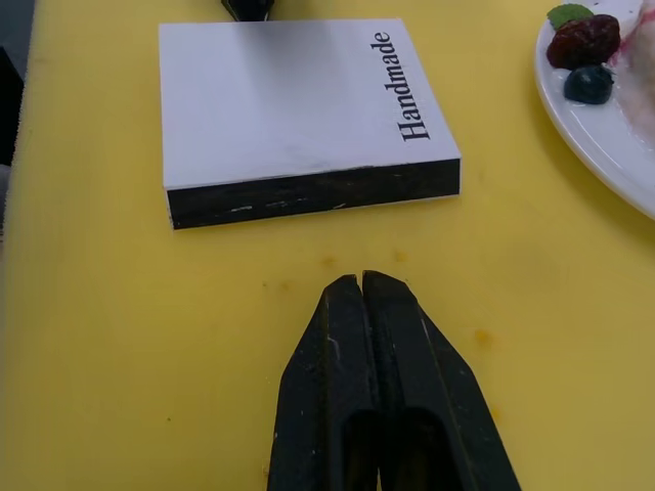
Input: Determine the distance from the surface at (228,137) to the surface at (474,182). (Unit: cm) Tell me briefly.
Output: The distance is about 8.2 centimeters.
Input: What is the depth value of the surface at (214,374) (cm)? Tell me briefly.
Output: Maybe 10.0 centimeters.
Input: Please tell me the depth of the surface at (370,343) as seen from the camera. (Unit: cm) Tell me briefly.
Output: Roughly 7.0 centimeters.
